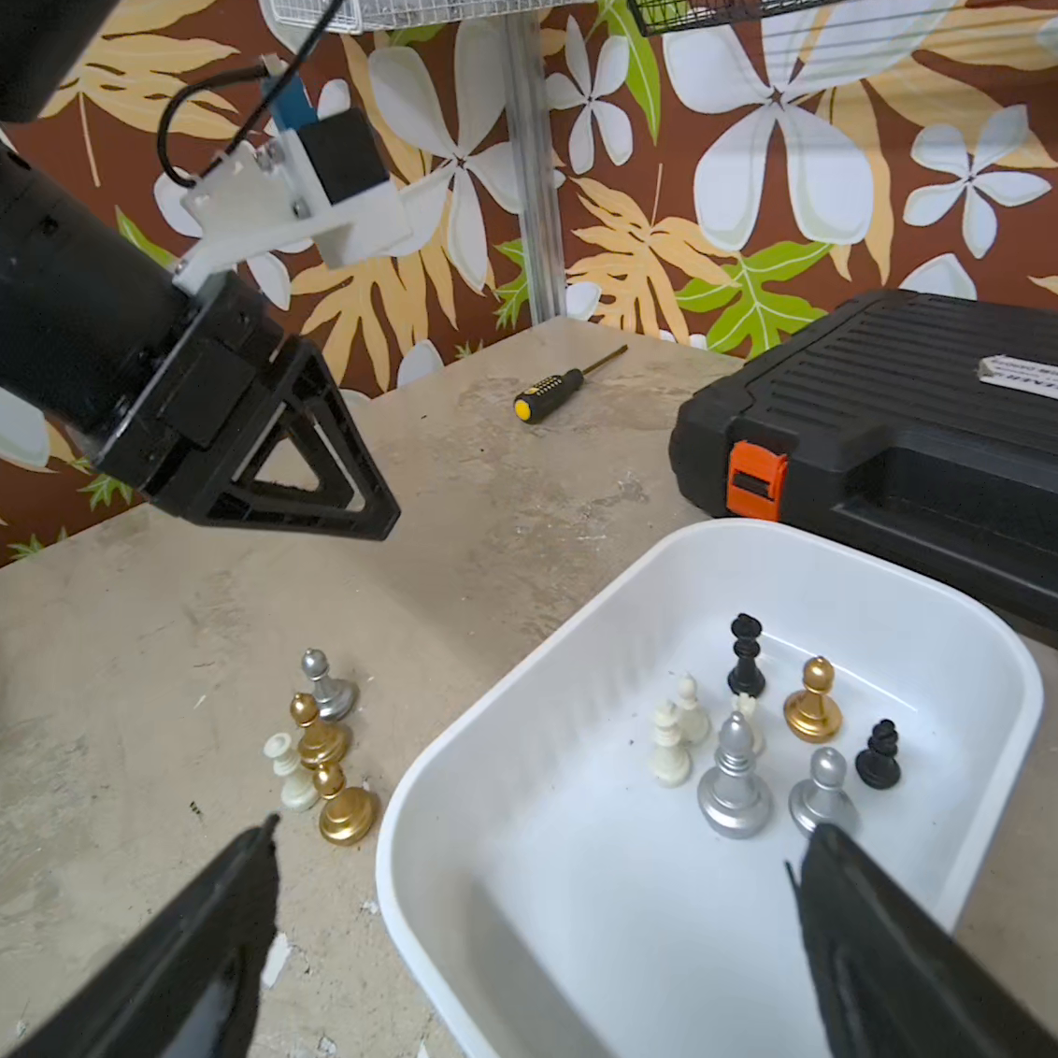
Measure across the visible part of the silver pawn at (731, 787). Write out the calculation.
Physical span ≈ 4.2 cm
Opposite edges: (716, 737), (746, 837)
Apparent span = √((746 - 716)² + (837 - 737)²) = 104 px
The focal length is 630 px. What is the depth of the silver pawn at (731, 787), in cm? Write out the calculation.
Depth = focal length × physical span / apparent span = 630 × 4.2 / 104 = 25.4 cm
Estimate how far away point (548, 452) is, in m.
0.553
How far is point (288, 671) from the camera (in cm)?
38.6
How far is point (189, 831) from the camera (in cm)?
31.0
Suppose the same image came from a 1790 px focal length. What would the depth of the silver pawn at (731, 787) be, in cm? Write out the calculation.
Depth = focal length × physical span / apparent span = 1790 × 4.2 / 104 = 72.3 cm
